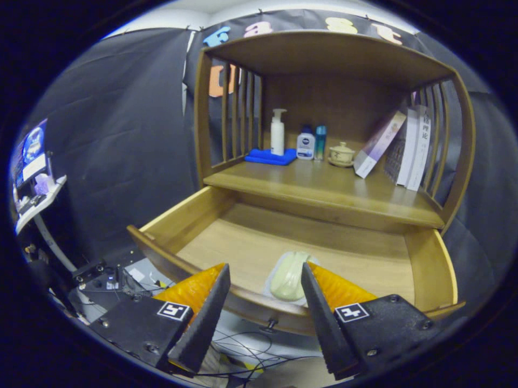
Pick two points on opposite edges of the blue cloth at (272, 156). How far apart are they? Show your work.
True size ≈ 16.3 cm
Edge pixels: (244, 157), (295, 156)
Apparent size = √((295 - 244)² + (157 - 156)²) = 51 px
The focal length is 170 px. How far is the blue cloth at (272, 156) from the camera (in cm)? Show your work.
Depth = focal length · true size / apparent size = 170 · 16.3 / 51 = 54.3 cm
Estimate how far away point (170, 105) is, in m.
0.853
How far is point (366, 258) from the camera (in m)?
0.288
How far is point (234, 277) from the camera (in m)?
0.258
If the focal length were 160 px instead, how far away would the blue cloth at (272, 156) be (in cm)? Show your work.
Depth = focal length · true size / apparent size = 160 · 16.3 / 51 = 51.1 cm
